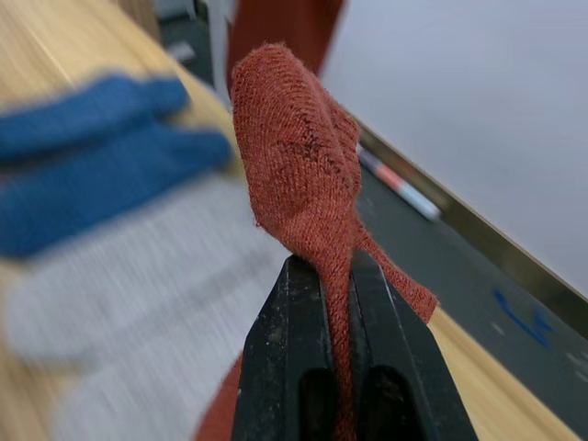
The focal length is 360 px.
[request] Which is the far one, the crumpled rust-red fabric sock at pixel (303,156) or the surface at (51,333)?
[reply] The surface at (51,333).
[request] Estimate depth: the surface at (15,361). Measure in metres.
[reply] 0.179 metres.
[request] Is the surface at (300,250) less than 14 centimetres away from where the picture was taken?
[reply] Yes.
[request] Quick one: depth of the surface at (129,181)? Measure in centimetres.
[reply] 25.2 centimetres.
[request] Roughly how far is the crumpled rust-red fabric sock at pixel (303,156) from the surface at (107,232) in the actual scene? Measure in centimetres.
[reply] 18.3 centimetres.
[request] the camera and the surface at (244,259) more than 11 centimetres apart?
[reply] Yes.
